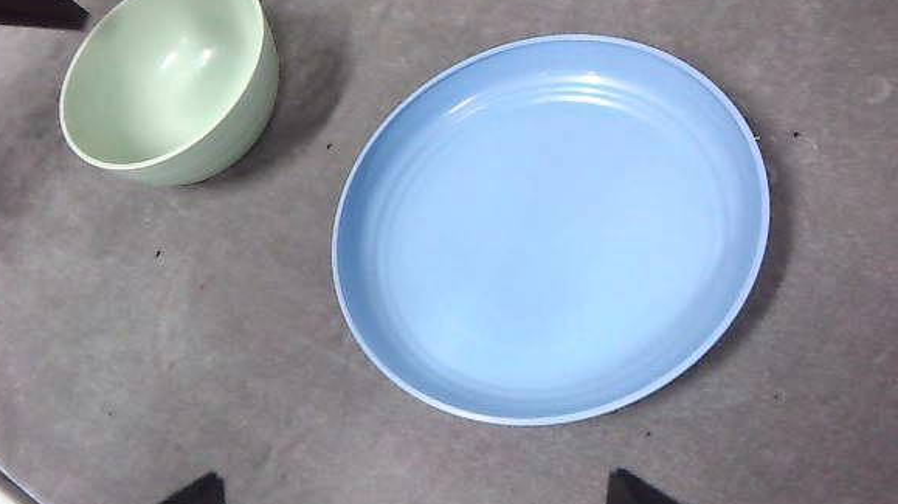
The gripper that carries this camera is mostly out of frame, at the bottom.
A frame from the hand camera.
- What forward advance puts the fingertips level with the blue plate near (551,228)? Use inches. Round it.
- 9 in
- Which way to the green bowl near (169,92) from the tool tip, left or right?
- left
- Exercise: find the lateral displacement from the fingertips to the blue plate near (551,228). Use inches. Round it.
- right 3 in
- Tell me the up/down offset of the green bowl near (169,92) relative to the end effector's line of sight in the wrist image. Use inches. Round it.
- up 2 in
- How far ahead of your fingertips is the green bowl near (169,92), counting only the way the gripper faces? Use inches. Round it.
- 15 in
